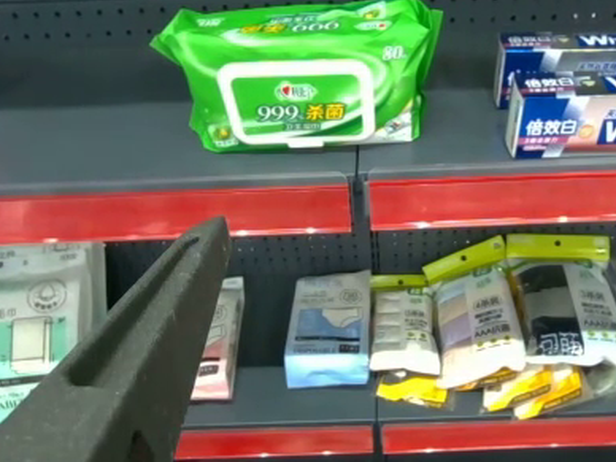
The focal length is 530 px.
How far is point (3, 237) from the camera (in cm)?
44.0
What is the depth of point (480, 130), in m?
0.464
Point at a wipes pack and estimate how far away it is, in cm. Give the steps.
Location: (297, 75)
Edges: (187, 82), (428, 67)
Apparent size = √((428 − 187)² + (82 − 67)²) = 241 px
Actual size ≈ 18.5 cm
Depth = focal length × actual size / apparent size = 530 × 18.5 / 241 = 40.7 cm
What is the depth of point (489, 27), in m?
0.635
